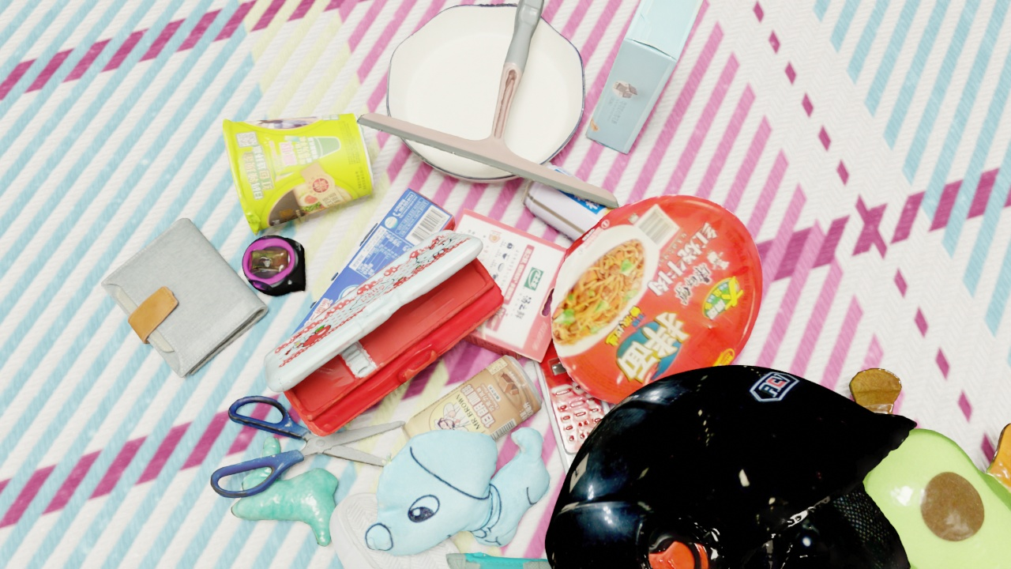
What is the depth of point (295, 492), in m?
0.621
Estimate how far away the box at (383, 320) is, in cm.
59.1
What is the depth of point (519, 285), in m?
0.660
